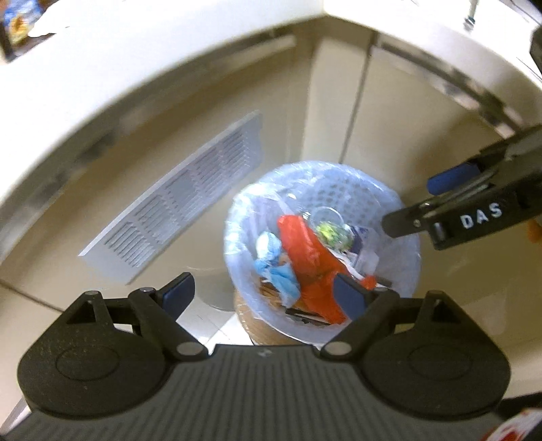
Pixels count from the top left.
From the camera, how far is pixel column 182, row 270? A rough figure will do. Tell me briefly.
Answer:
Estimated at 13 inches.
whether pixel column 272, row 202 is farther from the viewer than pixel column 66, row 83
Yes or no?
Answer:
Yes.
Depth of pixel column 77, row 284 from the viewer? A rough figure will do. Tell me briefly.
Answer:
About 7 inches from the camera.
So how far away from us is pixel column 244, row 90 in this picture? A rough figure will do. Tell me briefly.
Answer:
Maybe 9 inches.
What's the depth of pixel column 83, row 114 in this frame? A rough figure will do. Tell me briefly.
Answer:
Approximately 4 inches.
